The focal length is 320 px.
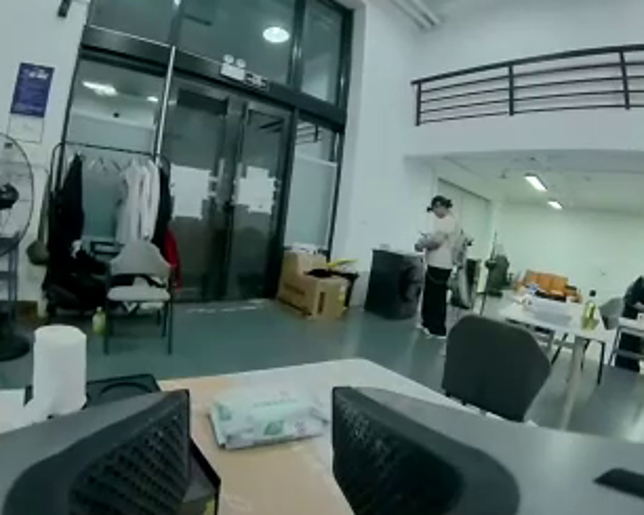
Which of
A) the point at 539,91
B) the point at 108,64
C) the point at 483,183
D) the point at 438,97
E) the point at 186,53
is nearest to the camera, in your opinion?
the point at 108,64

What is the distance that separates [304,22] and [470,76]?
268.4 cm

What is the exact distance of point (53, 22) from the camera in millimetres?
1704

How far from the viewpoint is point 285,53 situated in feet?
12.483

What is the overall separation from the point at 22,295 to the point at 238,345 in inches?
76.84

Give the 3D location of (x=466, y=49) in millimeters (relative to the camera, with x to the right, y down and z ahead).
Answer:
(2450, -3292, 4506)

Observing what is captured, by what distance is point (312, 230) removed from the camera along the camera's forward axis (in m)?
4.582

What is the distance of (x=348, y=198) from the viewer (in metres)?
4.553

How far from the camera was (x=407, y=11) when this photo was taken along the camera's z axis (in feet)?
14.869

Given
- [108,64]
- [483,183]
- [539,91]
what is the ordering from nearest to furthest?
[108,64], [539,91], [483,183]

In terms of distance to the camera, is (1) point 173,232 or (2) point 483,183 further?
(2) point 483,183

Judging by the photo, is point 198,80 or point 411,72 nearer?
point 198,80

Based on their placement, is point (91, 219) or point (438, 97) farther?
point (438, 97)

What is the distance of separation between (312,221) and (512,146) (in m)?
3.029

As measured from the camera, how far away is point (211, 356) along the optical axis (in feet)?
7.585

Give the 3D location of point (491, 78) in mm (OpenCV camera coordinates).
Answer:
(2607, -2586, 4216)

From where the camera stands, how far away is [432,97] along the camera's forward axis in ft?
16.217

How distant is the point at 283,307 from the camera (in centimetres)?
394.2

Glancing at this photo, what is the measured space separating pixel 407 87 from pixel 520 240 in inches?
188.66

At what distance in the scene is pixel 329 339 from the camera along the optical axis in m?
3.208

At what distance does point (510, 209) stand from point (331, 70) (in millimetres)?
5693

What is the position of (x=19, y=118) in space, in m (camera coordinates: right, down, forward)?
(-2.375, -1.113, 1.717)

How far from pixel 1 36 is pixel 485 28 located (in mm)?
6248
